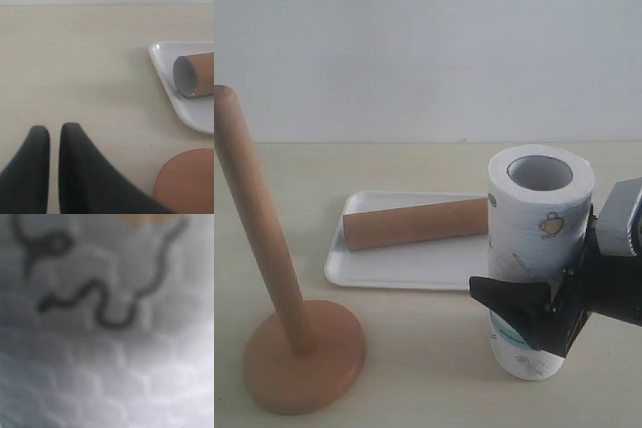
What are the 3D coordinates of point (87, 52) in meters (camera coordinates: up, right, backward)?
(0.082, -0.029, -0.542)

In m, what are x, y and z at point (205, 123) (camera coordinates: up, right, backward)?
(-0.017, 0.108, -0.432)

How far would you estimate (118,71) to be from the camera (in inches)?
19.93

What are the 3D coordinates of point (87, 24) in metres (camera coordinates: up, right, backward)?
(0.142, -0.032, -0.618)

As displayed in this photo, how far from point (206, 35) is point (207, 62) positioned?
0.620 feet

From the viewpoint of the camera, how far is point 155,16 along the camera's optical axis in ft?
2.180

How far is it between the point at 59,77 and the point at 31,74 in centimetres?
4.0

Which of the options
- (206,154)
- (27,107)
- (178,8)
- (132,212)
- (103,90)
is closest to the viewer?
(132,212)

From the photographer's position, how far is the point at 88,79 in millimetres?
484

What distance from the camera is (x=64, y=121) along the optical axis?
1.355ft

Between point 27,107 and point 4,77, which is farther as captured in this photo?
point 4,77

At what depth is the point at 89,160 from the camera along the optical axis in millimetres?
93

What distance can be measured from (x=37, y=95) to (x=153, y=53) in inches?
7.26

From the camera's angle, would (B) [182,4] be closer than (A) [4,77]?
No

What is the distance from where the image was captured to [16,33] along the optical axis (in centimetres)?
57.4

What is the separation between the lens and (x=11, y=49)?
20.92 inches

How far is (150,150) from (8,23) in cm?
35.3

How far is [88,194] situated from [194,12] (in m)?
0.661

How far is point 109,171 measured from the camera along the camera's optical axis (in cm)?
8.9

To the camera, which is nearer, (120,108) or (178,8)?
(120,108)

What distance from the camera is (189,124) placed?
417 mm

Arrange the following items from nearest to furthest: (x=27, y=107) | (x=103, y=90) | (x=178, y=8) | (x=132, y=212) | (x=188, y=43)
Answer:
(x=132, y=212) < (x=27, y=107) < (x=103, y=90) < (x=188, y=43) < (x=178, y=8)
